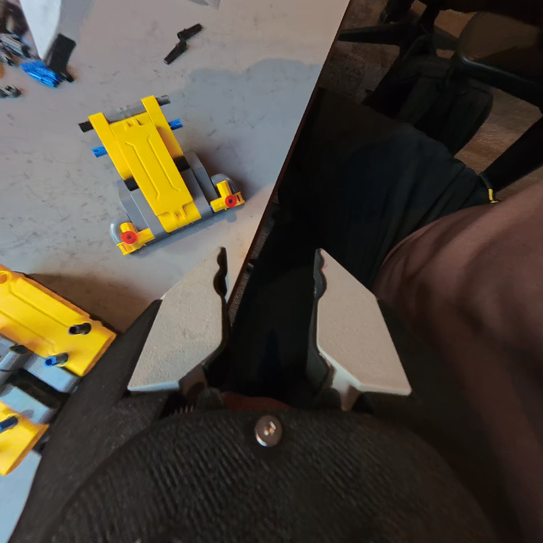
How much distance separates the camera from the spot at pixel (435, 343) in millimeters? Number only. 166
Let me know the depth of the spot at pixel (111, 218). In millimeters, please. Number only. 157
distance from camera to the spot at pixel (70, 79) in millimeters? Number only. 169
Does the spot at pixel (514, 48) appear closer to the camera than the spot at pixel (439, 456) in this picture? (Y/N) N
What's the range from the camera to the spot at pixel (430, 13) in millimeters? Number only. 782
